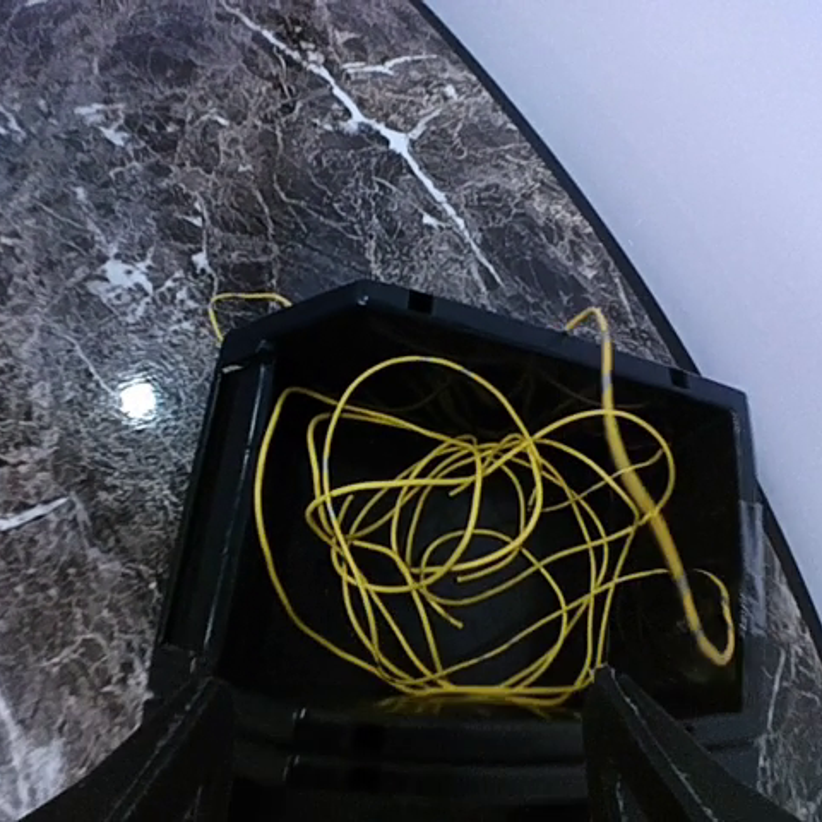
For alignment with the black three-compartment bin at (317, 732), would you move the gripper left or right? Left!
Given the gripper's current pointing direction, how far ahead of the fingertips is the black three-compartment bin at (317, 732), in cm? 1.1 cm ahead.
